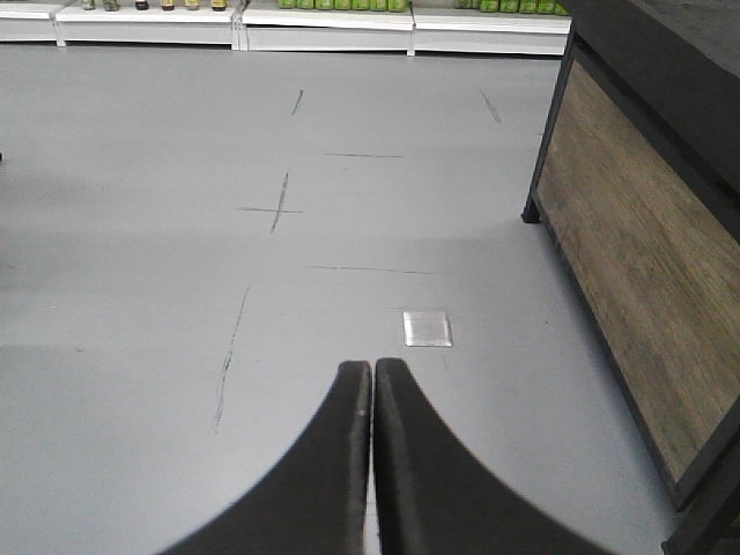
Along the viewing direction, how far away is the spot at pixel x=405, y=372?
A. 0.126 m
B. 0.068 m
A.
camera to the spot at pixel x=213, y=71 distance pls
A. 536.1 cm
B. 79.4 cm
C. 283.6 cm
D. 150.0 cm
C.
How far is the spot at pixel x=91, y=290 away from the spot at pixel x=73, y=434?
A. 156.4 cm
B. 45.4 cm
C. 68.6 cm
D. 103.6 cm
B.
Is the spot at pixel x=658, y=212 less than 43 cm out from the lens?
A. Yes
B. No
B.
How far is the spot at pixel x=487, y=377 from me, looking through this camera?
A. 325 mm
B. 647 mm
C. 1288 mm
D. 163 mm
C.
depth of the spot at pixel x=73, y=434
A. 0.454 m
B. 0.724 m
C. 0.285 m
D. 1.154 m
D.
